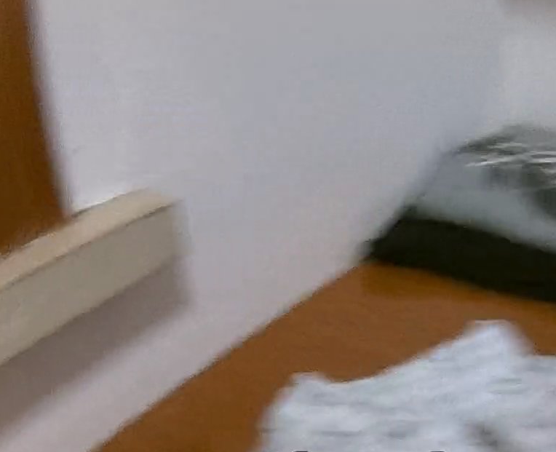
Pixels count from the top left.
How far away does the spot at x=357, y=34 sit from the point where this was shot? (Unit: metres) 0.372 m.
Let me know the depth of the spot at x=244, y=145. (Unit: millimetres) 304 mm.
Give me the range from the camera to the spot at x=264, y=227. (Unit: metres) 0.331 m.
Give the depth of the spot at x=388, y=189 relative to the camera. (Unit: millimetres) 436 mm.
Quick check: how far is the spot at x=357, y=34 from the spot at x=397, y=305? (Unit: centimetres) 19.1 cm.
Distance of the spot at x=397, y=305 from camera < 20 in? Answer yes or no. Yes.
